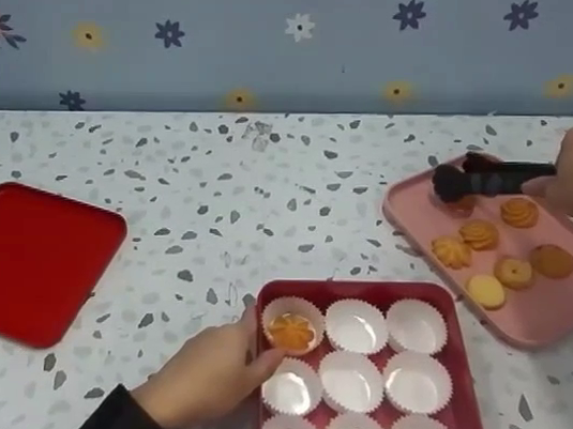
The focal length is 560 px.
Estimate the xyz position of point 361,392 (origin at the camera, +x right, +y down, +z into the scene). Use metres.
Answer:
(0.068, 0.162, 0.511)

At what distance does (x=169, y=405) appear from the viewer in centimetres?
39.5

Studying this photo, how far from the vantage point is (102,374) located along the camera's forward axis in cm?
52.6

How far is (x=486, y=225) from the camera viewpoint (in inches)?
26.27

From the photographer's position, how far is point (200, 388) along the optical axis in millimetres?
413

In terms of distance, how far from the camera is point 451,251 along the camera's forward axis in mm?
644

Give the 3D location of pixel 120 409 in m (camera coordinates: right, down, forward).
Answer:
(-0.121, 0.143, 0.392)

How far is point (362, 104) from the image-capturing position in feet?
2.65

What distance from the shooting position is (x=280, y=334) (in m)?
0.56

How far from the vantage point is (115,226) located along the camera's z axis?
2.135 feet

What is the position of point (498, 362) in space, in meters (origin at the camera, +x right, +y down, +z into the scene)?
(0.206, 0.145, 0.572)

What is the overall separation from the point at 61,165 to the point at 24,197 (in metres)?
0.07

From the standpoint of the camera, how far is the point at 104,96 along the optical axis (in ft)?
2.60

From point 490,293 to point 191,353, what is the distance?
0.34 metres

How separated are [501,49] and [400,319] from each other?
39.4cm
